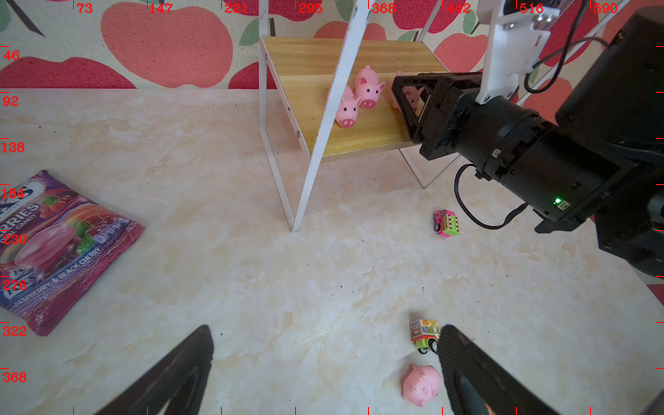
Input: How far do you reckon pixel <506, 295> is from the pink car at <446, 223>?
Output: 0.153 m
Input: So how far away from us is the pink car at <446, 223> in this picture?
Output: 0.403 m
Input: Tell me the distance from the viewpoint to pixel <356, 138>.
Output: 0.261 m
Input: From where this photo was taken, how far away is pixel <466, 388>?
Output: 0.080 m
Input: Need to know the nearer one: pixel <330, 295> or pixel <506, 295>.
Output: pixel <330, 295>
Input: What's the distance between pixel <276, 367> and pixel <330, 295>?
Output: 0.104 m
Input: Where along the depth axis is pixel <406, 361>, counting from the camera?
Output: 0.315 m
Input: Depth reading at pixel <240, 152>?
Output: 0.412 m
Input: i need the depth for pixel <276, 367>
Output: 0.278 m
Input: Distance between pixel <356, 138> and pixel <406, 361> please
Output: 0.284 m
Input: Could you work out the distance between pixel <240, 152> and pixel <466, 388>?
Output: 0.414 m
